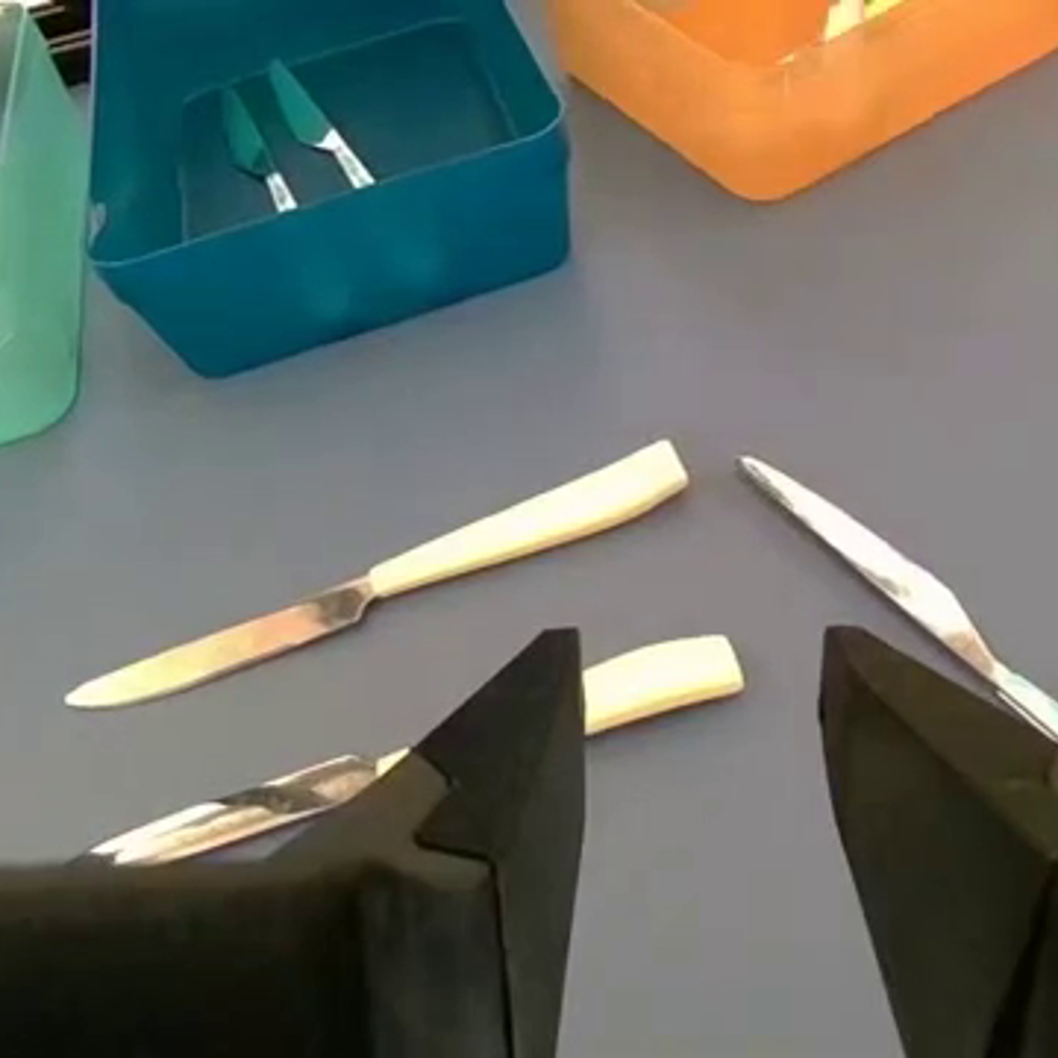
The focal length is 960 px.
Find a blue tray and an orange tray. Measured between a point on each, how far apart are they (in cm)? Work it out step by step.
Blue tray: at (248, 280), depth ~ 35.6 cm
Orange tray: at (771, 107), depth ~ 38.1 cm
Offset in the image plane ~ 21.3 cm
Depth offset = 38.1 - 35.6 = 2.5 cm
Total distance = sqrt(offset in the image plane**2 + depth offset**2) = sqrt(21.3**2 + 2.5**2) = 21.4 cm
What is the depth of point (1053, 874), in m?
0.059
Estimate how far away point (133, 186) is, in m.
0.412
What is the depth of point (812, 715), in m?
0.275
